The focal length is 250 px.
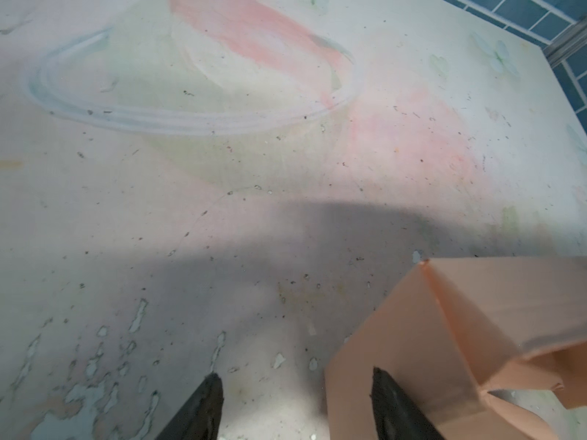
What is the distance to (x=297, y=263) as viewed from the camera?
173 millimetres

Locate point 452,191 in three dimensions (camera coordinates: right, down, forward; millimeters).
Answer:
(174, -28, 269)

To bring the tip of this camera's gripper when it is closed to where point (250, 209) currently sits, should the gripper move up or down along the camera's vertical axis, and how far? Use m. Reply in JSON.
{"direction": "up", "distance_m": 0.062}

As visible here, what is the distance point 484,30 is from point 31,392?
0.71 m

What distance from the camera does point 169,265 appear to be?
5.67 inches

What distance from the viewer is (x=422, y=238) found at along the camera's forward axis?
0.746 ft

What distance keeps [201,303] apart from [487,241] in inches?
11.48

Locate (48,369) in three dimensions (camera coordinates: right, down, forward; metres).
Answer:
(-0.113, 0.064, 0.111)

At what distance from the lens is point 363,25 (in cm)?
31.1

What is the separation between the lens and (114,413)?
0.373ft

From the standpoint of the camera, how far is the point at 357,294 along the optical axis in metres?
0.18

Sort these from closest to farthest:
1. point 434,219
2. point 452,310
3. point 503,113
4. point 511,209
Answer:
point 452,310, point 434,219, point 511,209, point 503,113

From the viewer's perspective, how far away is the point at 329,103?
0.24 meters

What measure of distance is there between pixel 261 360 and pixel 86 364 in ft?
0.28

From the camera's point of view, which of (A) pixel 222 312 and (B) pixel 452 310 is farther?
(A) pixel 222 312

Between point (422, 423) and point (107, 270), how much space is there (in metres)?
0.15

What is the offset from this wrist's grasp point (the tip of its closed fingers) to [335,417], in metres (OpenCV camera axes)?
(0.022, 0.047, 0.039)

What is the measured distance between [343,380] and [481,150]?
33.5 centimetres

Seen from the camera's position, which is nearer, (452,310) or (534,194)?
(452,310)

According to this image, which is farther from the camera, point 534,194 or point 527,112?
point 527,112

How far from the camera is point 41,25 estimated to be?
167mm

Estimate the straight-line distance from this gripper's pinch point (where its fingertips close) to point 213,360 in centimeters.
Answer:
6.6

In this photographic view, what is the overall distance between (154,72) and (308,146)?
0.401 feet

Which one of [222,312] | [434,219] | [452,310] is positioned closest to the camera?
[452,310]

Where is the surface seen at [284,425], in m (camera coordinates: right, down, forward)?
(-0.005, 0.110, 0.135)

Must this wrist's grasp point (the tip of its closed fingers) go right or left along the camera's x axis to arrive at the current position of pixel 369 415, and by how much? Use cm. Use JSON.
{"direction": "right", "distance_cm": 3.2}

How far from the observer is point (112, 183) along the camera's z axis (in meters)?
0.15
